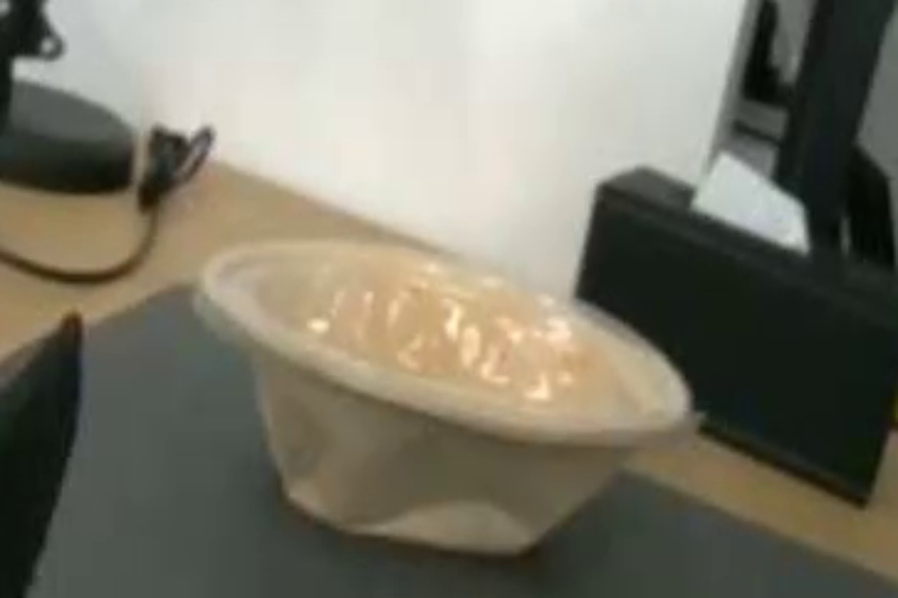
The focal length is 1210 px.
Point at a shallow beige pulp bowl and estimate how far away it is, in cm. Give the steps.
Location: (451, 406)
Endpoints: (256, 368), (658, 440)
Apparent span = sqrt((658 - 256)^2 + (440 - 368)^2) = 408 px
Actual span ≈ 16.0 cm
Depth = focal length * actual span / apparent span = 1210 * 16.0 / 408 = 47.5 cm
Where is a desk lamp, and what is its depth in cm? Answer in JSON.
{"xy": [6, 129], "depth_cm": 77.8}
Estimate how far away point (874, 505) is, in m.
0.726
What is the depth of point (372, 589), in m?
0.480
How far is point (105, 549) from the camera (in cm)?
45.4
